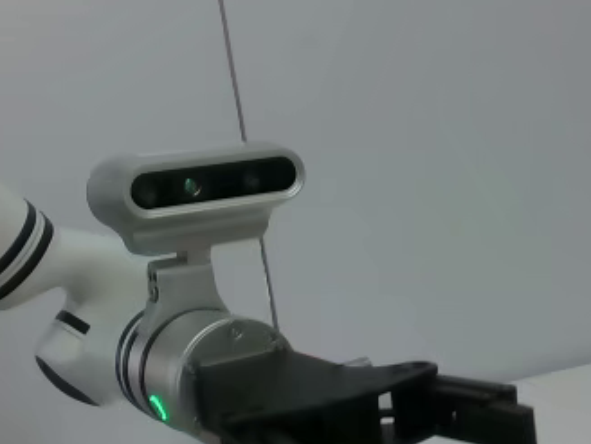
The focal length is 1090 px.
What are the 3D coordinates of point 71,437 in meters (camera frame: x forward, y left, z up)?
(0.858, 0.174, -0.167)

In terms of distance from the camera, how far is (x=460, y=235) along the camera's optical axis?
937mm

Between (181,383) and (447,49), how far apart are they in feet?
1.724

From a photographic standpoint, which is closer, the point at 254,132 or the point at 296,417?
the point at 296,417

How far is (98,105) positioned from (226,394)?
0.460 meters

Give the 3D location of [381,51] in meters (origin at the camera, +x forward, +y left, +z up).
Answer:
(0.917, -0.072, 0.144)

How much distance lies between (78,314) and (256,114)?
0.348 m

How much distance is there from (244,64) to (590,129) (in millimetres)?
314

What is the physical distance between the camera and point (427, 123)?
927 millimetres

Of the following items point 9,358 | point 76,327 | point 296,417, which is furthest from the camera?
point 9,358

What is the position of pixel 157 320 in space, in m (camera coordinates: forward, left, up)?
(0.524, 0.066, -0.047)

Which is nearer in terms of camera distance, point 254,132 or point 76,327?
point 76,327

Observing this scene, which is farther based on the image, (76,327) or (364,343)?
(364,343)

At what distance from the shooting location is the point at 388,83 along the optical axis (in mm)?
919

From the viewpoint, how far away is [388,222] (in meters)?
0.922

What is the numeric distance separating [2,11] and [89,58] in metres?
0.073

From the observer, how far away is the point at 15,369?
0.846 metres

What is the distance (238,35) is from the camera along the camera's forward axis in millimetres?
891

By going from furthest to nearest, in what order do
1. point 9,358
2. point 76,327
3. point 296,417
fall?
point 9,358 → point 76,327 → point 296,417

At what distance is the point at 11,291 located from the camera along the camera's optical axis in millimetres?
565

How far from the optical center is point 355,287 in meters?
0.918

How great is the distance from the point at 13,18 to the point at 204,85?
0.510ft

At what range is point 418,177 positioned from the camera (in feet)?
3.041
